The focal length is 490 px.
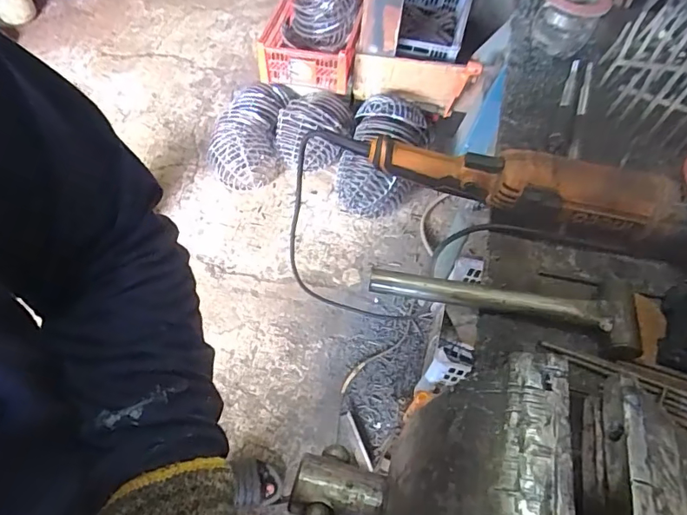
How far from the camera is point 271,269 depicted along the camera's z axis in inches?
60.15

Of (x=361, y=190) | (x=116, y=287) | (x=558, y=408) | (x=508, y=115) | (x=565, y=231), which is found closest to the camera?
(x=558, y=408)

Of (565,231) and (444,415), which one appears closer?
(444,415)

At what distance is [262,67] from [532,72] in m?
1.24

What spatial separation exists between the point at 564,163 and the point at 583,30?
0.779 ft

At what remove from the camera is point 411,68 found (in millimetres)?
1714

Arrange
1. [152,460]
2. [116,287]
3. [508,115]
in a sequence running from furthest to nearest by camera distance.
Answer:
[508,115] > [116,287] > [152,460]

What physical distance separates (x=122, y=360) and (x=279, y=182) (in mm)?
1453

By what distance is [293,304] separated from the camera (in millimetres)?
1453

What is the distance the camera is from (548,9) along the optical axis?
61.5 centimetres

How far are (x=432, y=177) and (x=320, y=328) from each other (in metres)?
0.98

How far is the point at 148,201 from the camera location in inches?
12.74

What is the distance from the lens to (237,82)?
81.18 inches

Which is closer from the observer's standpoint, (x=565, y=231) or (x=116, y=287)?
(x=116, y=287)

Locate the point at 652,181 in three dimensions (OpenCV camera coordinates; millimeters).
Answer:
(290, -71, 477)

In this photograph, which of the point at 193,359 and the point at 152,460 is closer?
the point at 152,460

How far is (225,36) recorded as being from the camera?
210.6cm

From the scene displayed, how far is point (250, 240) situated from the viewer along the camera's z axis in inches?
62.19

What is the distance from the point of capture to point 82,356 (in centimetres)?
29.0

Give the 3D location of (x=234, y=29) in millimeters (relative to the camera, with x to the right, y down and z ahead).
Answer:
(-474, -979, 2115)

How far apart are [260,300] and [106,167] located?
1175 mm

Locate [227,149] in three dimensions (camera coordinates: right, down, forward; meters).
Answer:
(-0.398, -0.364, 1.664)

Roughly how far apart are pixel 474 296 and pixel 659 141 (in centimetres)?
34.4
